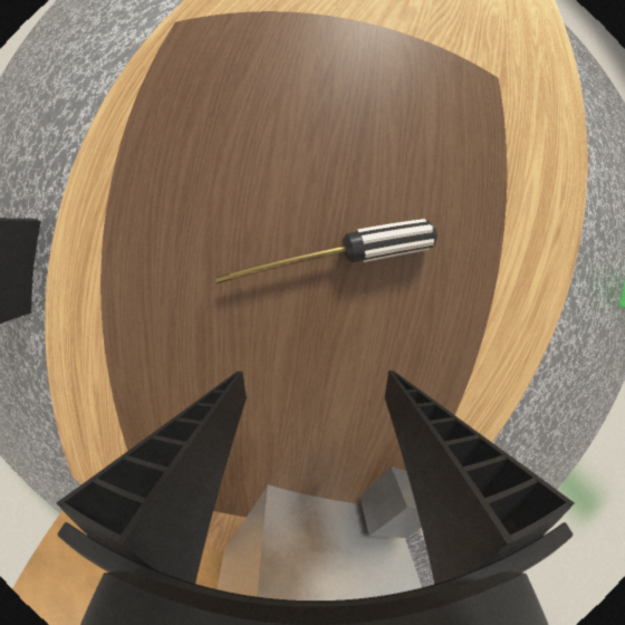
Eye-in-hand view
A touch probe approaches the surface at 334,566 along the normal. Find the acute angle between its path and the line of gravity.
90°

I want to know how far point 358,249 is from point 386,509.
0.221 m

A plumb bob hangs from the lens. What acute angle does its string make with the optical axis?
13°

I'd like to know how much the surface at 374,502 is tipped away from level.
90°

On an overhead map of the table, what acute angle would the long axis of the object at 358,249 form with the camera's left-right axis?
13°

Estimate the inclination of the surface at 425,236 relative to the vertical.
83°

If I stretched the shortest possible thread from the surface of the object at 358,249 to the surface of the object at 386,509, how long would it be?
0.195 m

